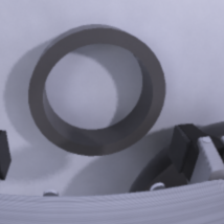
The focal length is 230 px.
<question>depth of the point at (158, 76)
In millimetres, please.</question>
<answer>The point at (158, 76) sits about 156 millimetres away.</answer>
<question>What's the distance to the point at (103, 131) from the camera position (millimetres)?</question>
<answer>About 190 millimetres.</answer>
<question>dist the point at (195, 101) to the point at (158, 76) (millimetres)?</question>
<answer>About 64 millimetres.</answer>
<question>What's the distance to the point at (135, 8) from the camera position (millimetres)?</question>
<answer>155 millimetres, roughly.</answer>
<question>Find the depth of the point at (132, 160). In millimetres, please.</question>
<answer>I'd estimate 218 millimetres.</answer>
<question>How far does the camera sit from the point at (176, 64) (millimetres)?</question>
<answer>Looks like 181 millimetres.</answer>
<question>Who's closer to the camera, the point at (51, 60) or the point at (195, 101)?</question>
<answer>I'd say the point at (51, 60).</answer>
